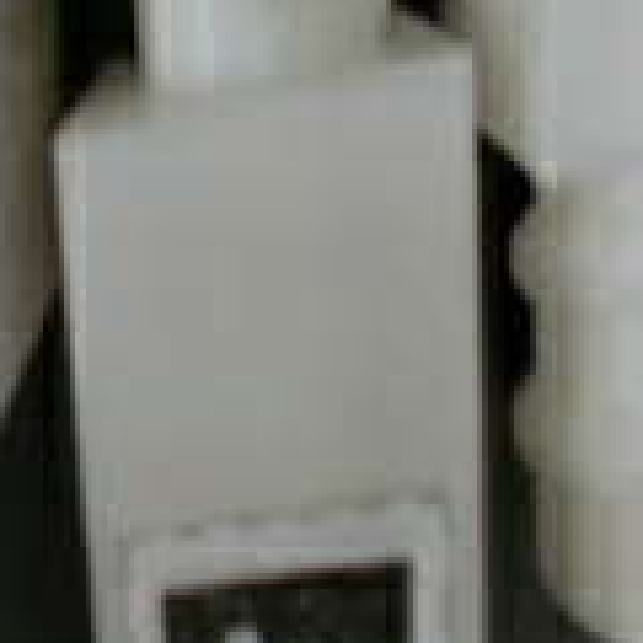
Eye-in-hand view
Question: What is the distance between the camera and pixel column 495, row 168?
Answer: 9.4 cm.

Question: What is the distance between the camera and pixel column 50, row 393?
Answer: 9.2 cm.

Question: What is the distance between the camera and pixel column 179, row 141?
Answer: 5.5 cm.

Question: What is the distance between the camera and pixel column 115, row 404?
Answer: 5.7 cm.

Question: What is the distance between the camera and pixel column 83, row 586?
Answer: 9.5 cm.

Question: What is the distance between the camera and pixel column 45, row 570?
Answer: 9.5 cm.

